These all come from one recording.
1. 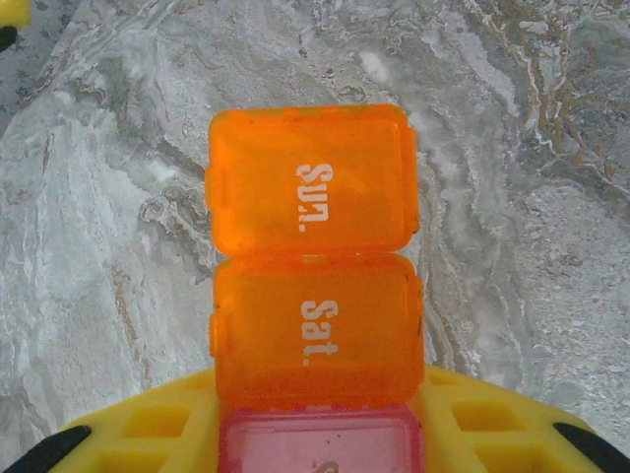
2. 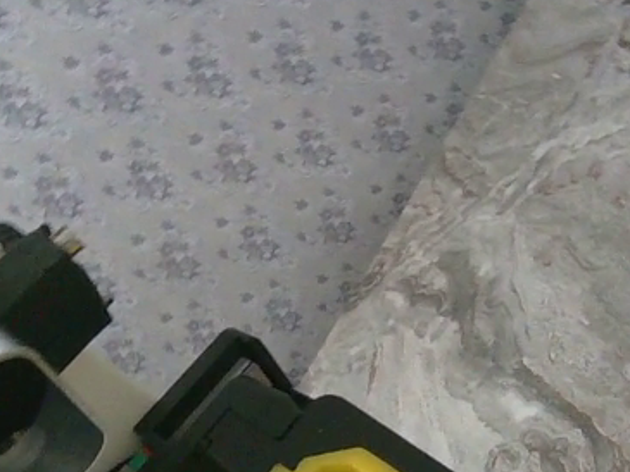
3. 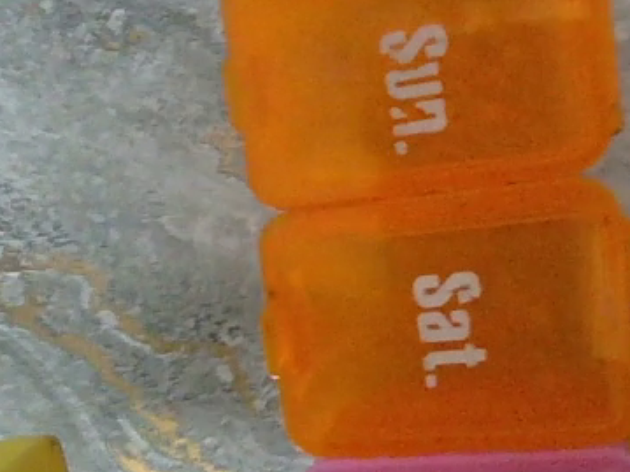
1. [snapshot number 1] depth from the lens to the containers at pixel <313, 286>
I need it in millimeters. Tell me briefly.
About 72 millimeters from the camera.
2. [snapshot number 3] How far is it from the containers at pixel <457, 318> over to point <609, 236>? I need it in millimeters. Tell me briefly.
Best guess: 18 millimeters.
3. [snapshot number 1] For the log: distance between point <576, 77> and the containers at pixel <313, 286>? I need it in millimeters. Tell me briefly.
Roughly 219 millimeters in a straight line.
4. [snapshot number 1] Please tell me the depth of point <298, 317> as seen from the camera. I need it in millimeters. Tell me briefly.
The depth is 72 millimeters.
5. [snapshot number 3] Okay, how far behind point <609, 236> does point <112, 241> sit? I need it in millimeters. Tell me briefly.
About 37 millimeters.
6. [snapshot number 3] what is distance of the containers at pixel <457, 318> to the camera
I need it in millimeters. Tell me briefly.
About 72 millimeters from the camera.
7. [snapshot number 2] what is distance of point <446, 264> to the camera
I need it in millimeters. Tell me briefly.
Approximately 577 millimeters.
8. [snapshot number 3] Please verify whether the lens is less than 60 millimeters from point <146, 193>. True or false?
false
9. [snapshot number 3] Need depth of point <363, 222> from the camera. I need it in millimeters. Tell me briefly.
73 millimeters or so.
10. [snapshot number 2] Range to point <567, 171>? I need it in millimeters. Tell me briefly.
Roughly 504 millimeters from the viewpoint.
